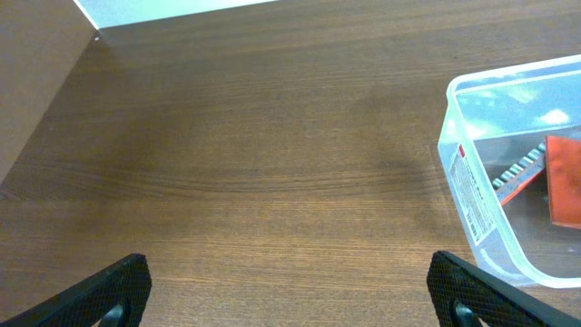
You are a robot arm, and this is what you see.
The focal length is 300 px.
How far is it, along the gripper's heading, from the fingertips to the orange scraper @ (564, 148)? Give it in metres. 0.201 metres or so.
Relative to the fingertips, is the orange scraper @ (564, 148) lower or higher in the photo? The orange scraper @ (564, 148) is higher in the photo.
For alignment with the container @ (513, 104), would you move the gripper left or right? Right!
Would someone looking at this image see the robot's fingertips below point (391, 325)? No.
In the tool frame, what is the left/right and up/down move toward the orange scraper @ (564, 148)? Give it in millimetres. Move 276 millimetres right and 43 millimetres down.
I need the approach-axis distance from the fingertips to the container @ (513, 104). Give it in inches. Looks like 8.8 inches.
